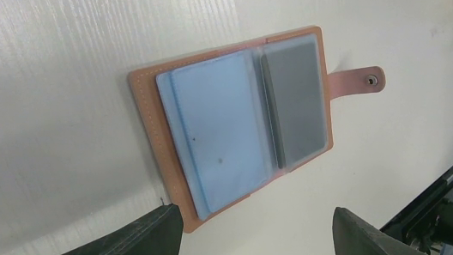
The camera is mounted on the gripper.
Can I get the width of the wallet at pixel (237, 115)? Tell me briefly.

roughly 0.100 m

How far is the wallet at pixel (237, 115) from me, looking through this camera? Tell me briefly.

Roughly 0.222 m from the viewpoint.

